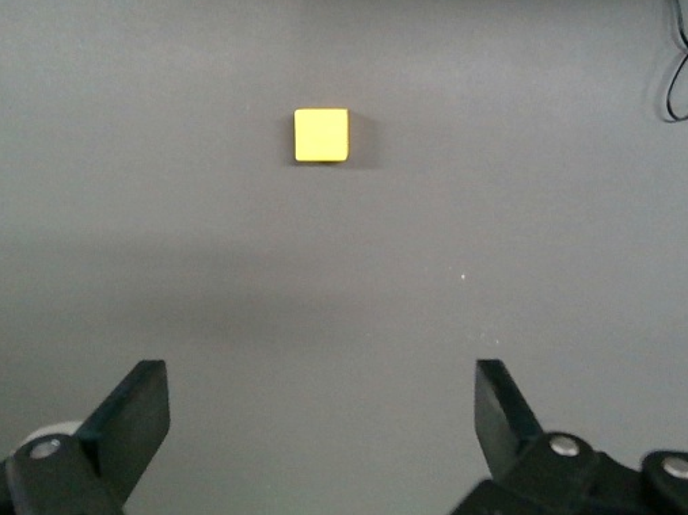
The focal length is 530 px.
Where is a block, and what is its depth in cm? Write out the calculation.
Pixel: (319, 126)
Edges: (295, 135), (348, 135)
Span in the image = 348 − 295 = 53 px
Physical span ≈ 5.1 cm
Distance = focal length × physical span / span in the image = 530 × 5.1 / 53 = 51.0 cm
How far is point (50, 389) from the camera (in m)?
0.62
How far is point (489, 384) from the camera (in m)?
0.13
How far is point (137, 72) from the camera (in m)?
0.56
